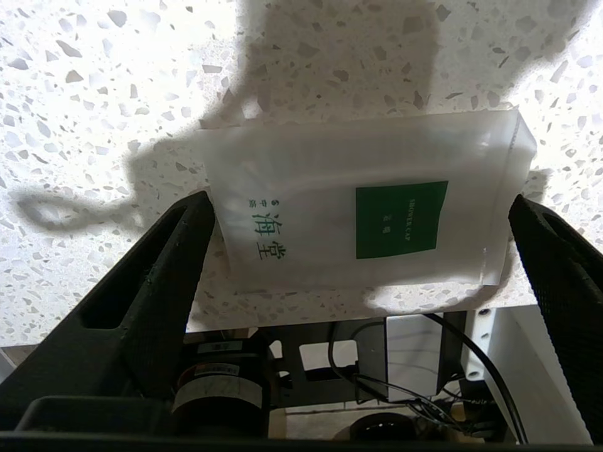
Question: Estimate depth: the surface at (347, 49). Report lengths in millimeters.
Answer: It's 108 millimeters away.

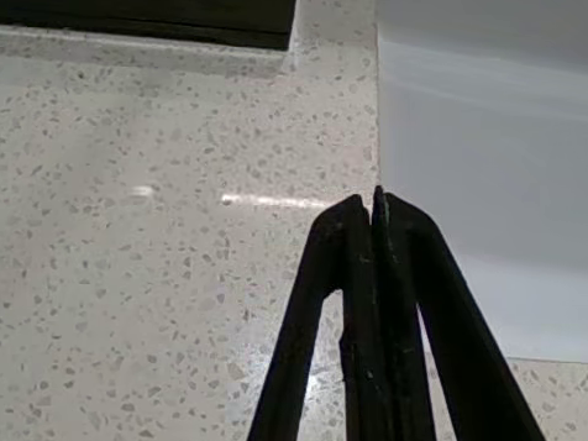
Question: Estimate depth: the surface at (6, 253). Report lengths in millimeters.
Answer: It's 324 millimeters away.

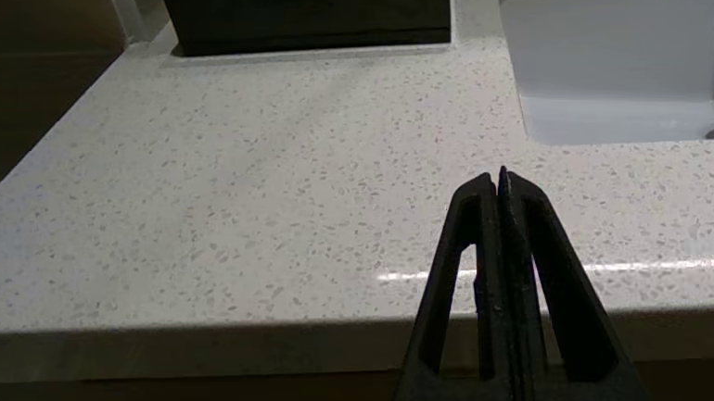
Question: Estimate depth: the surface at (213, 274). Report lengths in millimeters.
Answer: It's 302 millimeters away.

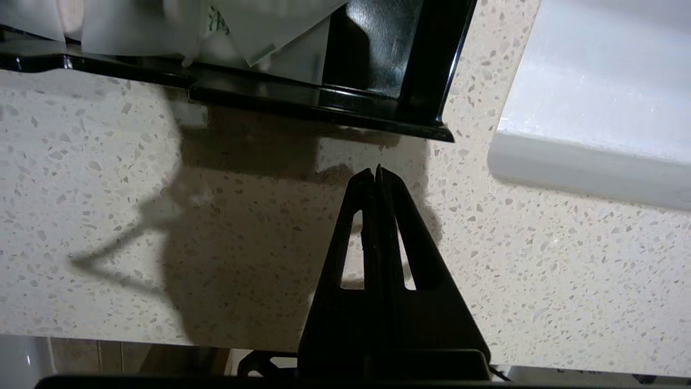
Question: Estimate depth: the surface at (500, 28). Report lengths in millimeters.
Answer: It's 155 millimeters away.

